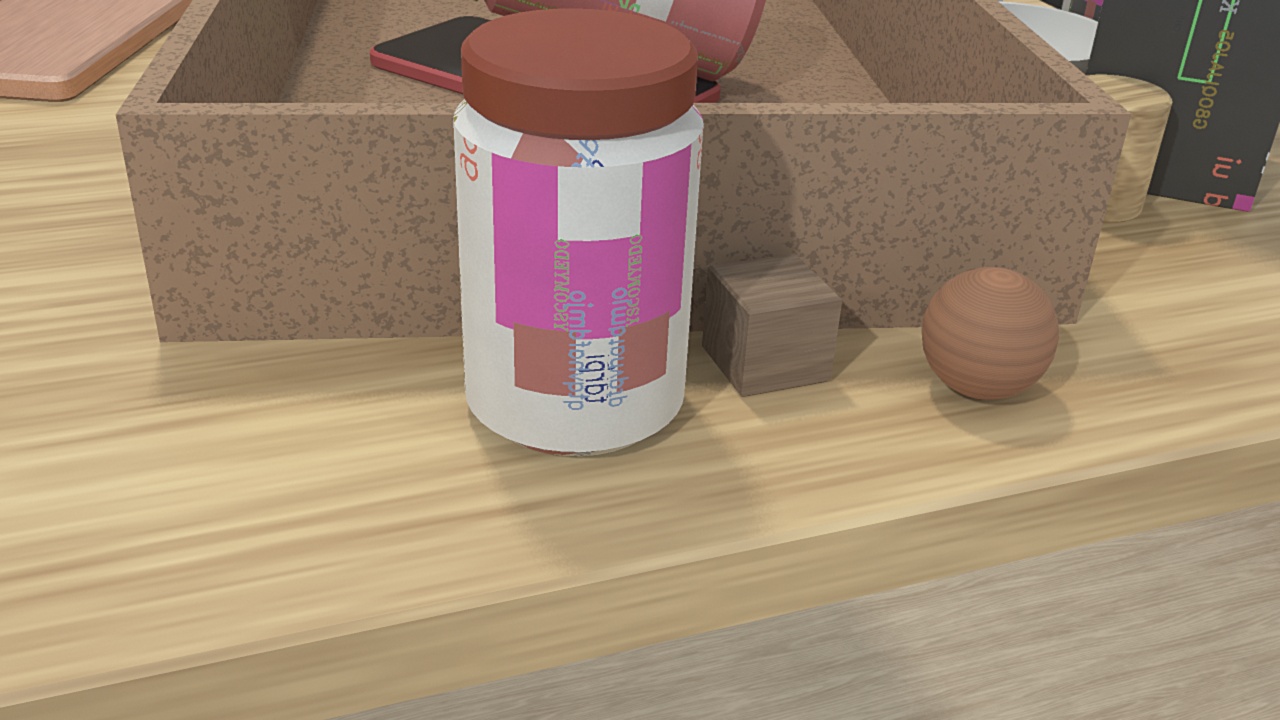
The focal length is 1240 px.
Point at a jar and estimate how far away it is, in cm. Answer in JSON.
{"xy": [576, 225], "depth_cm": 30.2}
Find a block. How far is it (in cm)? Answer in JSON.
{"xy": [770, 324], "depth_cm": 36.4}
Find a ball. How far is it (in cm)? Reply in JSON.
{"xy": [990, 333], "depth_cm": 35.5}
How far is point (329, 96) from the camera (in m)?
0.565
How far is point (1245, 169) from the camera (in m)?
0.496
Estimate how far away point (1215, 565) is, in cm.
168.8
